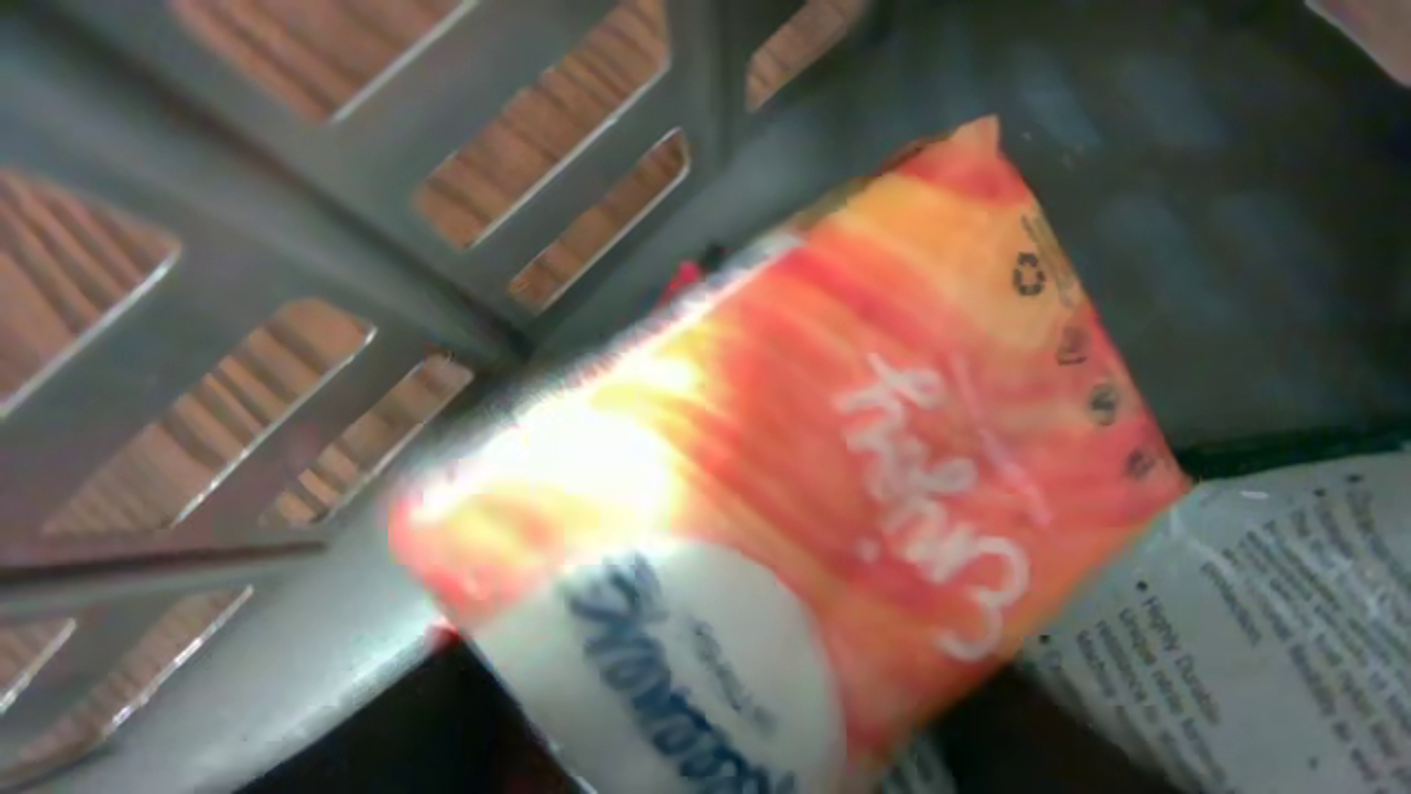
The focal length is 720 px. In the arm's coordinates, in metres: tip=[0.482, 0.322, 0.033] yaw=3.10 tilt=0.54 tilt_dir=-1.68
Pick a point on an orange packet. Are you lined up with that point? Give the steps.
Orange packet: at (816, 466)
Where the gripper would land: (703, 651)
Gap right in the image ≈ 0.008 m
Gap up in the image ≈ 0.024 m
Image right, in the arm's axes = (cos(yaw), sin(yaw)) = (cos(3.10), sin(3.10)) = (-0.999, 0.042)
Image up, in the arm's axes = (-sin(yaw), cos(yaw)) = (-0.042, -0.999)
Move = gap right × image right + gap up × image up = 0.008 × (-0.999, 0.042) + 0.024 × (-0.042, -0.999) = (-0.009, -0.024) m
Target = tip + move = (0.482, 0.322) + (-0.009, -0.024) = (0.473, 0.298) m
Distance to move = √((-0.009)² + (-0.024)²) = 0.026 m
Lined up (within 0.02 m)? 0.026 ≥ 0.02, so no
